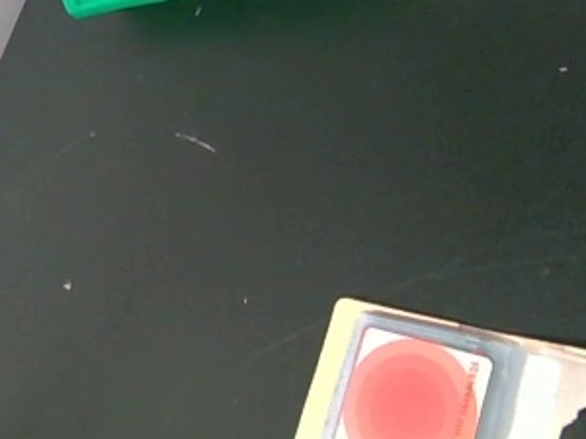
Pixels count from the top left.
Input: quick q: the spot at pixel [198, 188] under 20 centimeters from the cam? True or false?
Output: False.
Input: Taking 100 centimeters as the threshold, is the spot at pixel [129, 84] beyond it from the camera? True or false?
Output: False.
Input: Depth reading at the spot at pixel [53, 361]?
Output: 46.9 centimeters.
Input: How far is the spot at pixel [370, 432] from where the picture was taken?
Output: 30.7 centimeters.
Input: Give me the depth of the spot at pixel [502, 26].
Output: 34.7 centimeters.
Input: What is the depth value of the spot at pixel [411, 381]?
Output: 30.4 centimeters.
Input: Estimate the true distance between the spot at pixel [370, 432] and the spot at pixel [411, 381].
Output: 2.6 centimeters.
